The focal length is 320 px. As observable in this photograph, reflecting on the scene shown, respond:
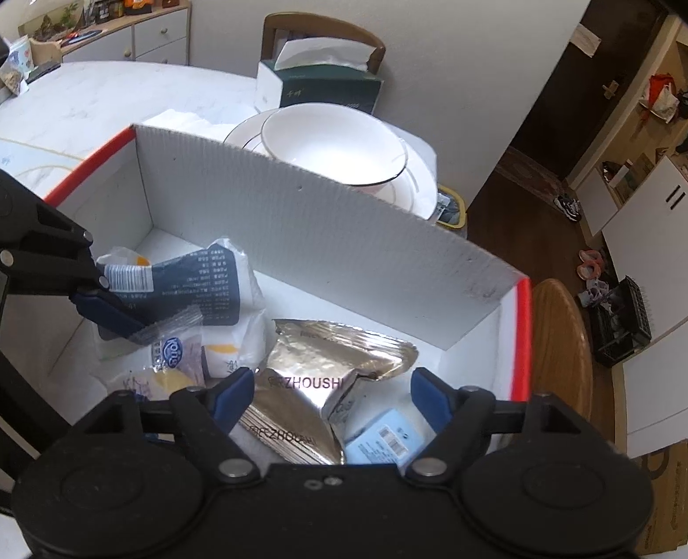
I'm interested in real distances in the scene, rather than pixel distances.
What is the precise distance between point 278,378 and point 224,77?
0.516 metres

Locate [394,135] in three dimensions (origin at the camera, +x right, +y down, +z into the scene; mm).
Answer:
(43, -123, 260)

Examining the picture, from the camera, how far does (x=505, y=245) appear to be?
162.0cm

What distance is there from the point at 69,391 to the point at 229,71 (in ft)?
4.261

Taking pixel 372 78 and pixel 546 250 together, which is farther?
pixel 546 250

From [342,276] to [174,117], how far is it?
1.102 ft

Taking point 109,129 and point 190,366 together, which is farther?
point 109,129

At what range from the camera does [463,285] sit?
0.197m

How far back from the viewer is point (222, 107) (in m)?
0.395

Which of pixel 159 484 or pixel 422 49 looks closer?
pixel 159 484

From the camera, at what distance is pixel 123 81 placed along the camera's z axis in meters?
0.412

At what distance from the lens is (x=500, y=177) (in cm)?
205.5

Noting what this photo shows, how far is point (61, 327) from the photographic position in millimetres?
168

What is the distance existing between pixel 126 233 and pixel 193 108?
10.38 inches

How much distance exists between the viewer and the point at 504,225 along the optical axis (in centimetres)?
172.7

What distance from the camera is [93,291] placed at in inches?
4.78

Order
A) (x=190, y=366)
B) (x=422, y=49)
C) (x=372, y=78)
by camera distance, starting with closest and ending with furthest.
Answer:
(x=190, y=366) → (x=372, y=78) → (x=422, y=49)

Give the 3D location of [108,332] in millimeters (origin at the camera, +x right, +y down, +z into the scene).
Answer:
(-130, 27, 146)

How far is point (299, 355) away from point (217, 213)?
11.7 cm

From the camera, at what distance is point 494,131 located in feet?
3.200

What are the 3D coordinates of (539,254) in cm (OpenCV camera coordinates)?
(114.9, -16.1, 168.1)

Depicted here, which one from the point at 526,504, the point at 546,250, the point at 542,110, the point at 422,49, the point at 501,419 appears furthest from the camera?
the point at 542,110

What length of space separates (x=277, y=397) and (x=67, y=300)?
0.542 feet
